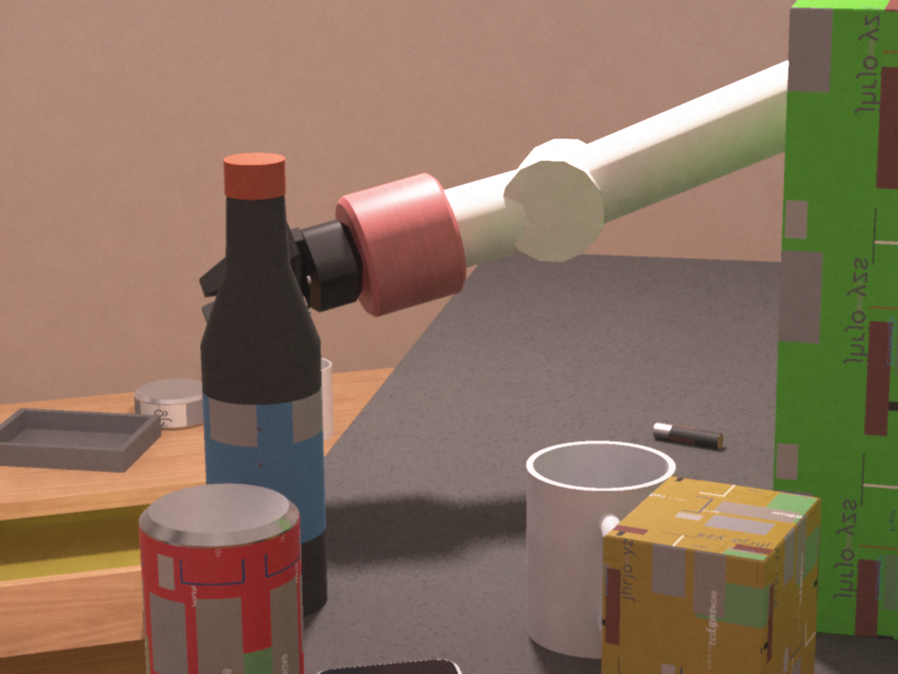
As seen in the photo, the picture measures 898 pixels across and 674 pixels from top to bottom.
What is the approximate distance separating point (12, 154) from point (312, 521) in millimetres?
2797

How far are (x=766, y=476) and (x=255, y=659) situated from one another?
1.597 ft

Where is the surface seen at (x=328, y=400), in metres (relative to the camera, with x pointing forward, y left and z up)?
(2.197, 0.127, -0.067)

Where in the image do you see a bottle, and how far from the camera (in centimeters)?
(266, 365), 101.0 centimeters

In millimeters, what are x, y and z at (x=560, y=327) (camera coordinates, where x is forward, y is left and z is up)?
(1574, -85, 7)

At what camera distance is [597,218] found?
1173 mm

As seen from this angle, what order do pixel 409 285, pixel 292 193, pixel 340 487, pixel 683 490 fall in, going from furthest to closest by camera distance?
1. pixel 292 193
2. pixel 340 487
3. pixel 409 285
4. pixel 683 490

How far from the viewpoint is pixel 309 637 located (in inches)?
40.55

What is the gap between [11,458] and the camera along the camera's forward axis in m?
2.127

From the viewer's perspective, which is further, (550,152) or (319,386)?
(550,152)

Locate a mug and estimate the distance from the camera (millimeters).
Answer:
(579, 534), 987 millimeters

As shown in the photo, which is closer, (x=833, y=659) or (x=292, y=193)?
(x=833, y=659)

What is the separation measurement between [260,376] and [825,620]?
11.91 inches

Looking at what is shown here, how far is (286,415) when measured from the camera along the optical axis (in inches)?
40.18

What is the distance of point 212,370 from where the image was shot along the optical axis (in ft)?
3.349

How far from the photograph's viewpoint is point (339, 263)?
1151 millimetres

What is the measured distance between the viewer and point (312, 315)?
396.1cm

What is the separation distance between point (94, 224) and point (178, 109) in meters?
0.258

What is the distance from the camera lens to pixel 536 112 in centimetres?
398.6
